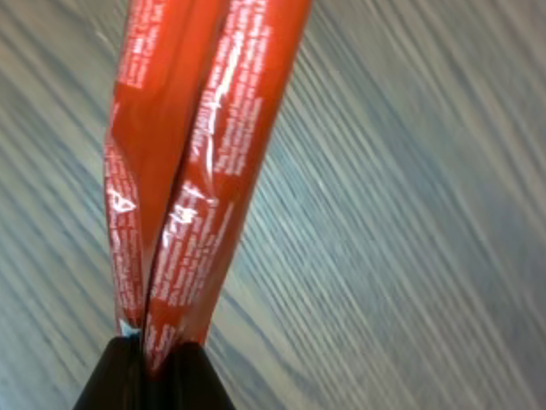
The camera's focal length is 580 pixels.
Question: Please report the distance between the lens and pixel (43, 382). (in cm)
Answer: approx. 22.1cm

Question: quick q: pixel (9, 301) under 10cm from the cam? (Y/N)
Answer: N

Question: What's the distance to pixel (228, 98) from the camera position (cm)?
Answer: approx. 8.4cm

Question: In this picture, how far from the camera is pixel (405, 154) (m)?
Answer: approx. 0.252m

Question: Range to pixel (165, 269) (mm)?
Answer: approx. 88mm

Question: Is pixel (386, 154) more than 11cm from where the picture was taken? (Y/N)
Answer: Y

